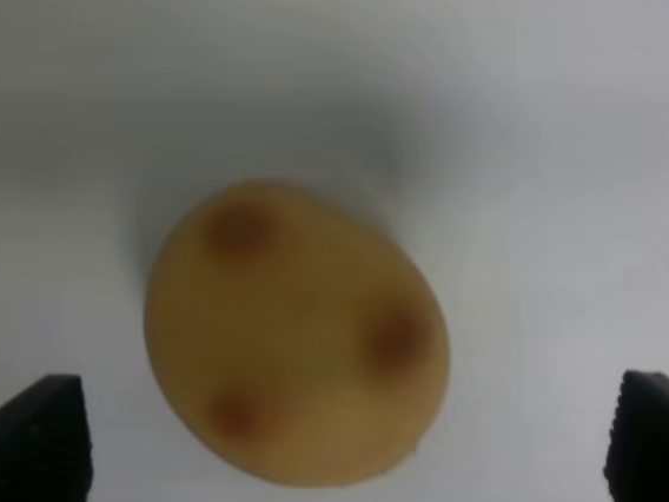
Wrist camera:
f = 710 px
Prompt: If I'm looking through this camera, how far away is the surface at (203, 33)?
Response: about 0.165 meters

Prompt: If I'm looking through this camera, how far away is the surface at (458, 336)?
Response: about 0.178 meters

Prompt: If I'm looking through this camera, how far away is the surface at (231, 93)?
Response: about 0.168 meters

